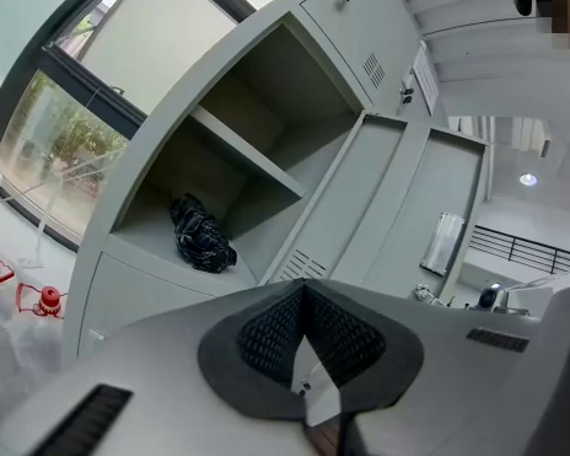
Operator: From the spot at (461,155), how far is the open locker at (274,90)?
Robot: Around 50.1 cm, point to point.
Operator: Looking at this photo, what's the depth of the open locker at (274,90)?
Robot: Maybe 45.1 cm.
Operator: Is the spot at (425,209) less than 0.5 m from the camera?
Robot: Yes
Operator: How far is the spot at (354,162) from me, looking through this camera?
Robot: Looks like 32.5 cm.
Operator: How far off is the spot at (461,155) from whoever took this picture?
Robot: Maybe 22.2 cm.
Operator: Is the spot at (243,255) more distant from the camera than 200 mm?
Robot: Yes
